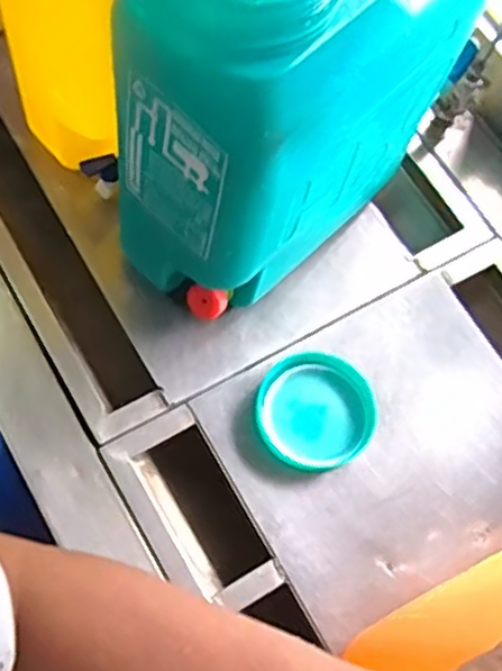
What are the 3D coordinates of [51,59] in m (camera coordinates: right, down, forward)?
(-0.194, -0.265, 0.706)

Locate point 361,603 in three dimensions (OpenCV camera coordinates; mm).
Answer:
(109, 270, 736)

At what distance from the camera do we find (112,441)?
2.518ft

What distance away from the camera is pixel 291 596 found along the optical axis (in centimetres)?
73.0

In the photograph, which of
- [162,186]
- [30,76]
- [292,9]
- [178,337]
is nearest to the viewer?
[292,9]

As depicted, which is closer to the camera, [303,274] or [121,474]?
[121,474]

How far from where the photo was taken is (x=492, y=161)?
39.60 inches

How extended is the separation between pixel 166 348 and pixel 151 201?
210 mm

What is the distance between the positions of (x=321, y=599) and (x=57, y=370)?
0.371 metres

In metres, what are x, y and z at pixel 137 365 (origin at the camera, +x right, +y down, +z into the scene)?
(-0.130, 0.035, 0.818)

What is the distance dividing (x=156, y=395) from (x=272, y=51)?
0.416m

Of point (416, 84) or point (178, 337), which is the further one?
point (178, 337)

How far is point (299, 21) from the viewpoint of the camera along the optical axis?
465mm

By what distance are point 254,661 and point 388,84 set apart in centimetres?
43.4

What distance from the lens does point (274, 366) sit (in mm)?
809

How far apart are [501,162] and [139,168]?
0.556 metres

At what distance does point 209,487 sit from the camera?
3.272 feet

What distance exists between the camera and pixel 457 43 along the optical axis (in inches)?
25.87

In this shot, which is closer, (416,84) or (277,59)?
(277,59)

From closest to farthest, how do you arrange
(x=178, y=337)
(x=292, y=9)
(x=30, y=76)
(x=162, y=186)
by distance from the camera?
1. (x=292, y=9)
2. (x=162, y=186)
3. (x=30, y=76)
4. (x=178, y=337)

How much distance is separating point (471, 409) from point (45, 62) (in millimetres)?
580

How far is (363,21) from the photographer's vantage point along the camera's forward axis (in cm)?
50.9

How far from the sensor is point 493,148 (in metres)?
1.001
